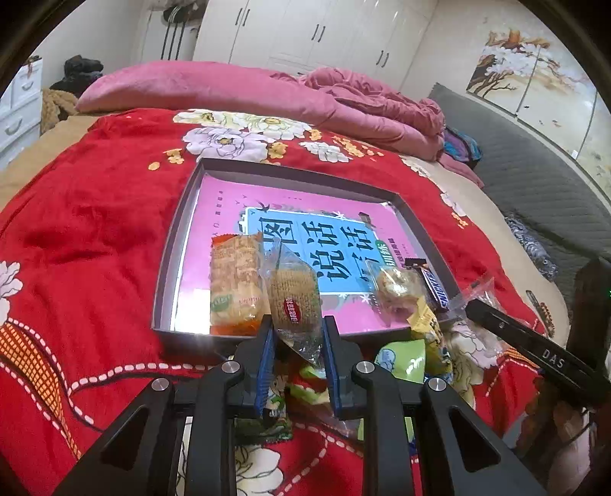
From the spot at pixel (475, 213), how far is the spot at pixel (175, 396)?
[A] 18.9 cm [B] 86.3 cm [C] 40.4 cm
[B] 86.3 cm
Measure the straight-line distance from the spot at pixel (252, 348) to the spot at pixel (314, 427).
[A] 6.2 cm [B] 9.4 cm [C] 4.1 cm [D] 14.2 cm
[B] 9.4 cm
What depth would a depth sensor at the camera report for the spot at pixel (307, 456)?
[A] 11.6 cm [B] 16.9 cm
[A] 11.6 cm
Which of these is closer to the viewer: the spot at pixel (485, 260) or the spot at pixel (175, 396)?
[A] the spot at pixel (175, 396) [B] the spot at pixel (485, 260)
[A] the spot at pixel (175, 396)
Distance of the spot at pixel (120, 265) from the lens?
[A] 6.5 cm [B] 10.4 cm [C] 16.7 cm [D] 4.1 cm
[C] 16.7 cm
